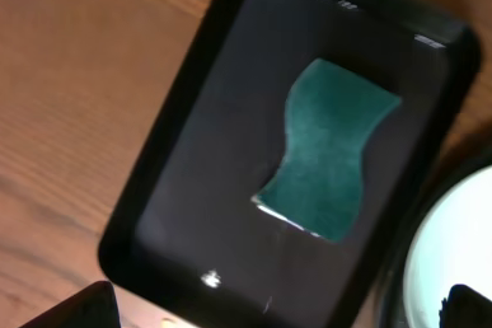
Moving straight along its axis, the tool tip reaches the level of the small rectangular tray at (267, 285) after 17.9 centimetres.
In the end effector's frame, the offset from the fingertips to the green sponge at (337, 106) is 4.1 centimetres to the right, 2.2 centimetres down and 20.7 centimetres forward.
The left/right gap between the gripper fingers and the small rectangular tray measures 1.0 centimetres to the left.
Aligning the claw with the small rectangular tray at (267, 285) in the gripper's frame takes 1.0 centimetres to the left and 16.1 centimetres down.
